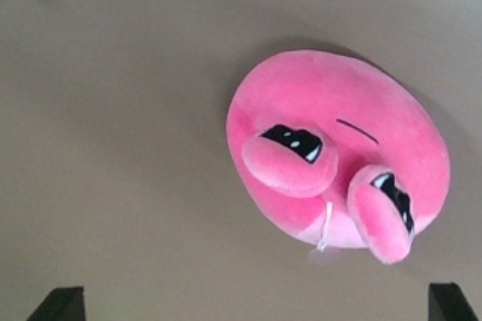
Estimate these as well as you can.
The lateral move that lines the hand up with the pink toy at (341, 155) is 1.7in right.
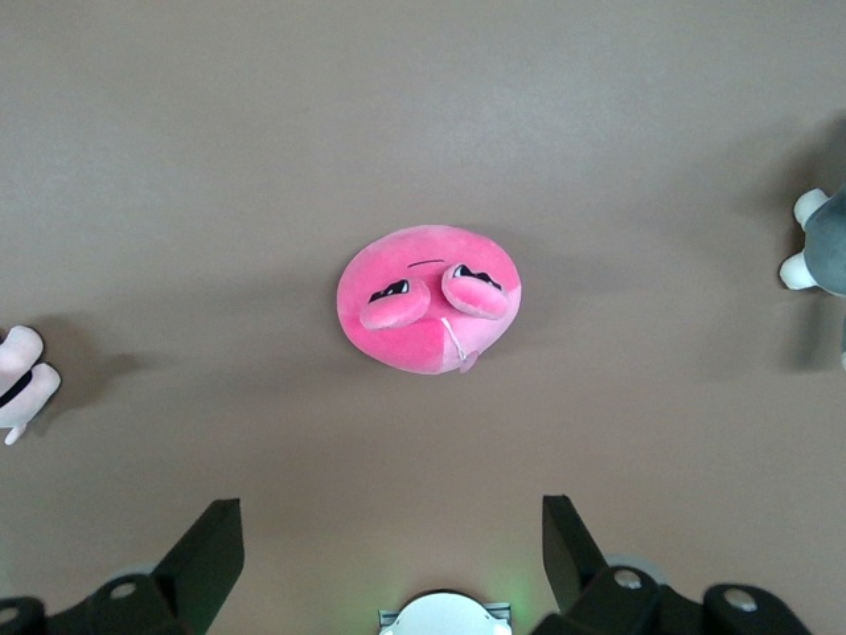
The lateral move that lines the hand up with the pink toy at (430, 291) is 0.7in right.
